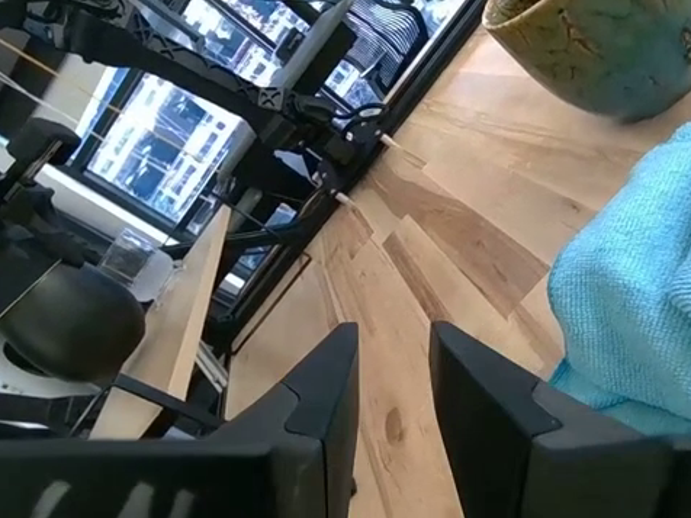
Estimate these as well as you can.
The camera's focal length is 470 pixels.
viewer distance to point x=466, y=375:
8.0 centimeters
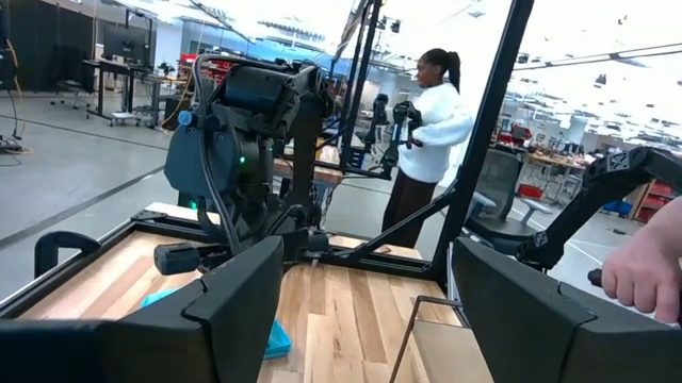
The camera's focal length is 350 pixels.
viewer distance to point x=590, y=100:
452.4 centimeters
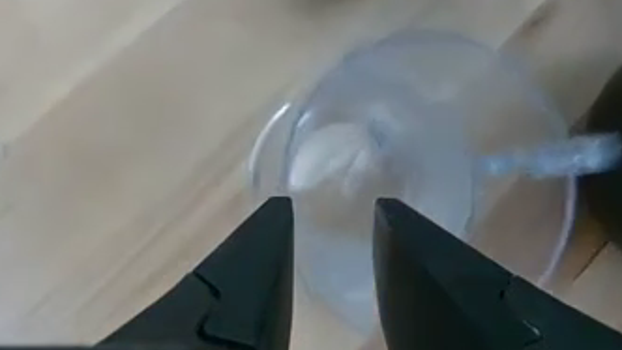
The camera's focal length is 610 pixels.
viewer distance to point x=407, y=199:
23.4 centimeters
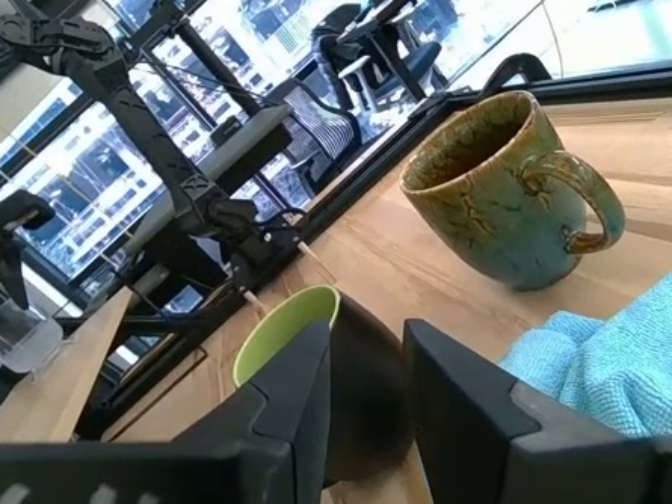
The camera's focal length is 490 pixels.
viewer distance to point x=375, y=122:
339.0 centimeters
